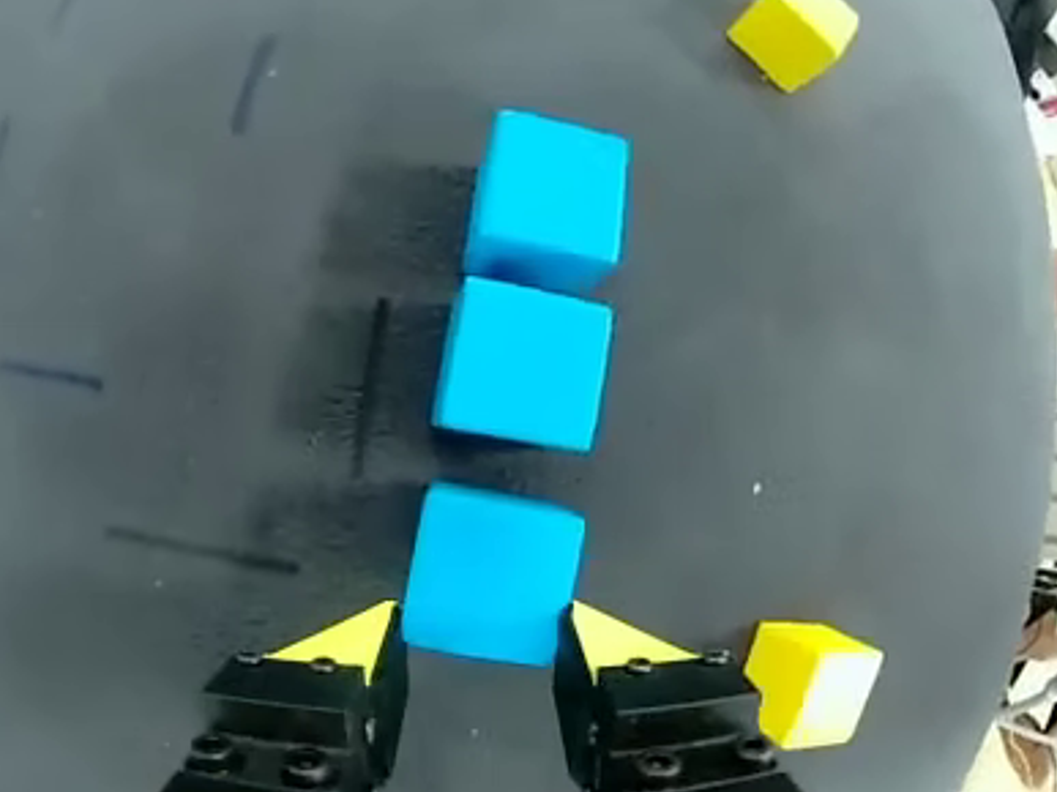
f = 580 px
**Pick the farther one: the yellow cube at column 796, row 31 or the blue cube at column 498, row 558.**
yellow cube

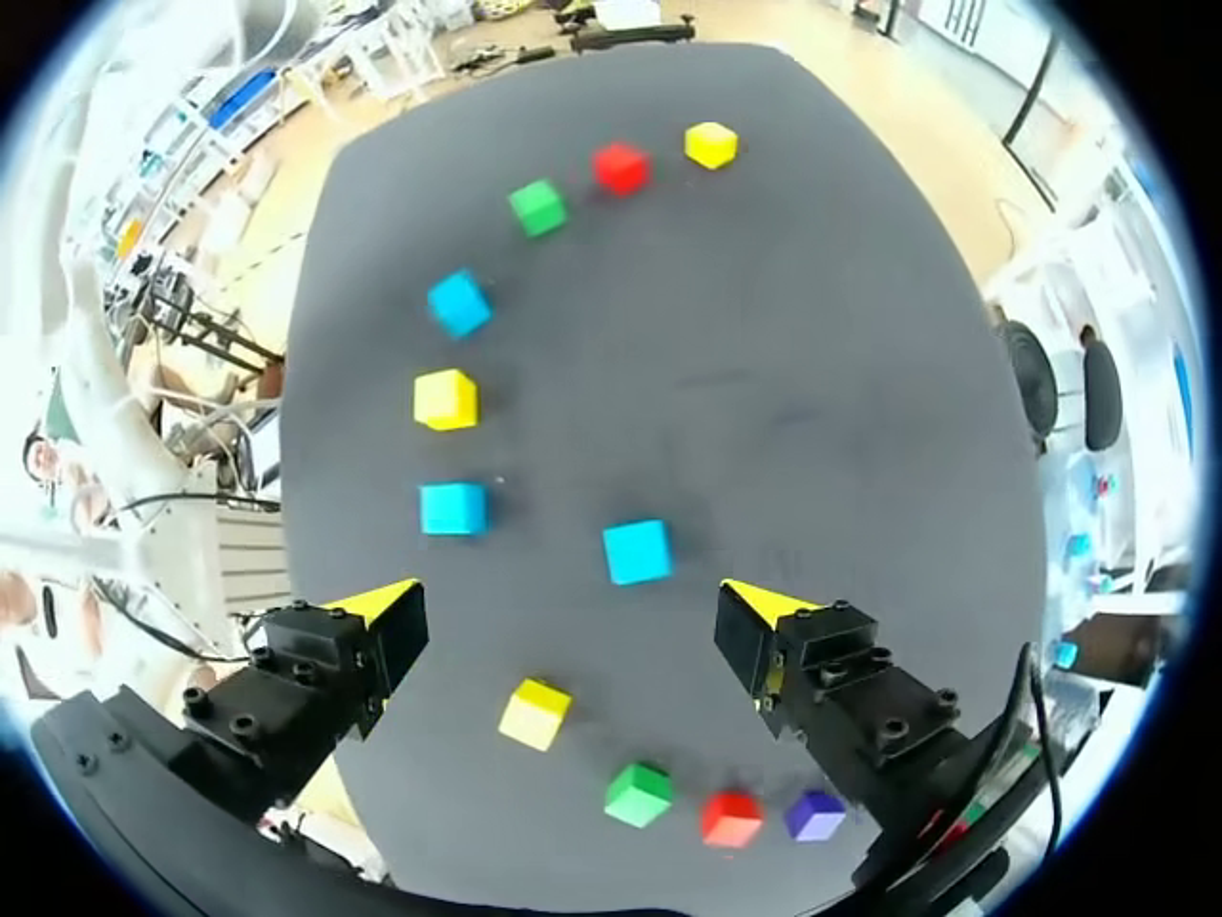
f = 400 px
**Pick the farther one: the green cube at column 537, row 201 or the blue cube at column 638, row 549.**
green cube

